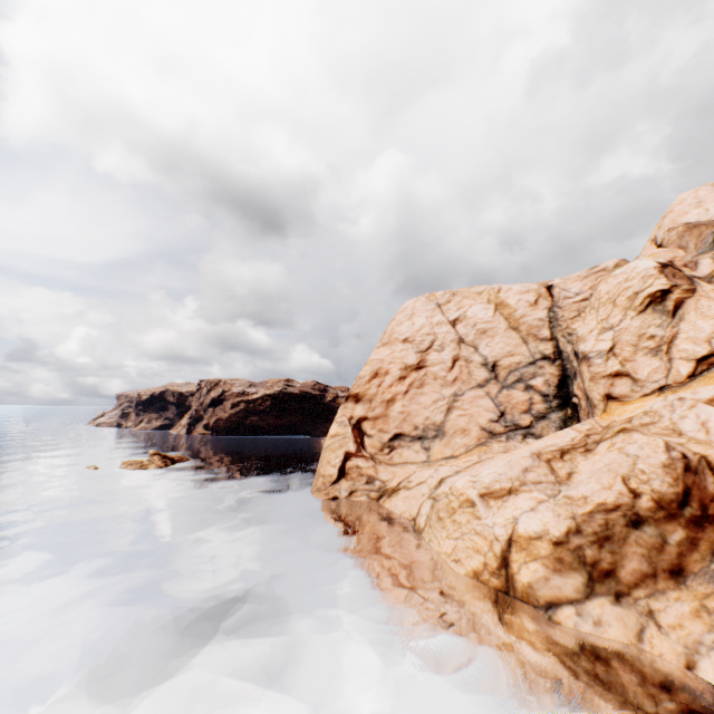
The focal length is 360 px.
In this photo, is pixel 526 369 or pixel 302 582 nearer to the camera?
pixel 302 582

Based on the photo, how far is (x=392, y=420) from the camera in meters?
47.1

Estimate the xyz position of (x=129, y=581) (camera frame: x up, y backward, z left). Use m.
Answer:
(-12.24, -19.44, 12.36)

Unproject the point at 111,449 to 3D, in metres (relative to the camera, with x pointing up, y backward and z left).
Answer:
(-17.48, -67.81, 46.73)

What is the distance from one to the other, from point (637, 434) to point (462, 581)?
13.7m

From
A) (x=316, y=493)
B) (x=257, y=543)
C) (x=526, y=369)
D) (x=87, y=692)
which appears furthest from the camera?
(x=526, y=369)

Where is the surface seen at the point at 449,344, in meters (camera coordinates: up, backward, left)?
(1.81, -50.31, -12.97)

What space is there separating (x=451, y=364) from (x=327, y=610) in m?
36.3

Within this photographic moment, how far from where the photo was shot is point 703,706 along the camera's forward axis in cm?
1200

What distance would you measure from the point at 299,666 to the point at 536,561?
12.5 metres

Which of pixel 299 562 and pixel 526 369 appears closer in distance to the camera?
pixel 299 562

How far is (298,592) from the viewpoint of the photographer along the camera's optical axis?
18625mm

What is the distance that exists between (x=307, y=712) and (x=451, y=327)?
45630mm

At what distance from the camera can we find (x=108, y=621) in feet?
52.3

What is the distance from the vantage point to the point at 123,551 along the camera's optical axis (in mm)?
23094

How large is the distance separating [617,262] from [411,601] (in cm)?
4276

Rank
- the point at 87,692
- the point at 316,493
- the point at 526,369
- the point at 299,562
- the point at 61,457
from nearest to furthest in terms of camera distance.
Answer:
the point at 87,692 → the point at 299,562 → the point at 316,493 → the point at 526,369 → the point at 61,457

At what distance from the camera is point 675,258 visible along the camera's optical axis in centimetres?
4203

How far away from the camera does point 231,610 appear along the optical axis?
16.9m

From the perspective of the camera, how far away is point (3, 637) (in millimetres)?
14805

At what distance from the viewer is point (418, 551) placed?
2392 cm

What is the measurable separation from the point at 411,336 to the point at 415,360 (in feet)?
14.4
